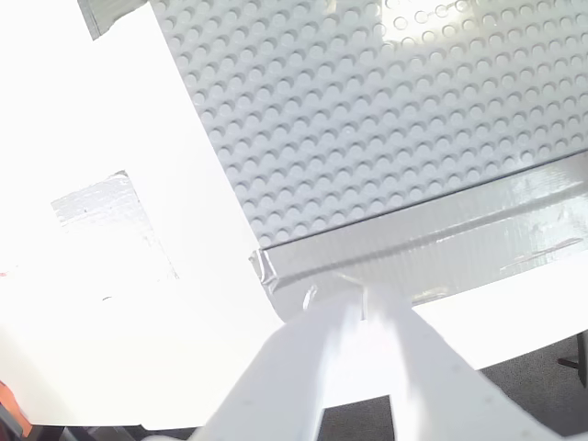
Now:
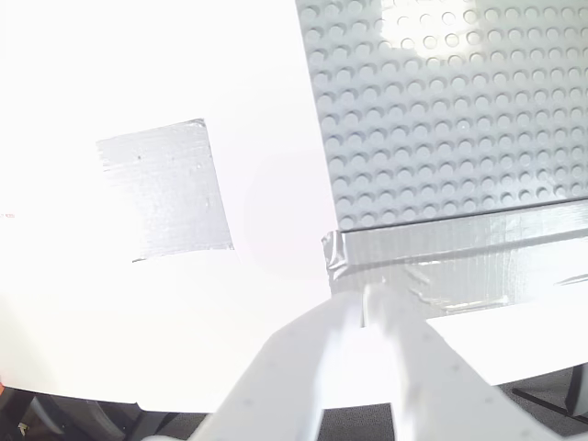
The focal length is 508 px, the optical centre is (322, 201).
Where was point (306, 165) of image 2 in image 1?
[216, 195]
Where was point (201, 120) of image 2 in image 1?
[123, 171]
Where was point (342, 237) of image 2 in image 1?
[265, 254]
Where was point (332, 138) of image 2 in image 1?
[230, 167]
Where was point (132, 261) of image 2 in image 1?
[102, 299]
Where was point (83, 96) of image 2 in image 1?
[32, 166]
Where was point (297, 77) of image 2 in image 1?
[189, 119]
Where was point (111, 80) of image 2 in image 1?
[49, 149]
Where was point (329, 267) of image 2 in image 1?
[263, 283]
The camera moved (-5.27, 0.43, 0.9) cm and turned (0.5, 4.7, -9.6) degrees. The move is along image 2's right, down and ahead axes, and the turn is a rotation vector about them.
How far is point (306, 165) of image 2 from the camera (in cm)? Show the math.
Same point in image 1: (216, 195)
Lens distortion: small
With the camera's turn undone = (216, 195) rotated by (-0.5, -4.7, 9.6) degrees = (174, 178)
Parallax in x = 174 - 306 = -132 px
Pixels from centre = 174 - 322 = -148 px
Depth = (focal length * move right - pixels from centre * move ahead) / parallax = (508 * (-5.27) - (-148) * 0.9) / (-132) = (-2677.16 - (-133.2)) / (-132) = -2543.96 / (-132) = 19.3 cm
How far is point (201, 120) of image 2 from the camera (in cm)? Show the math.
Same point in image 1: (123, 171)
Lens distortion: too large to triangulate
Depth by eye ~ 18.6 cm
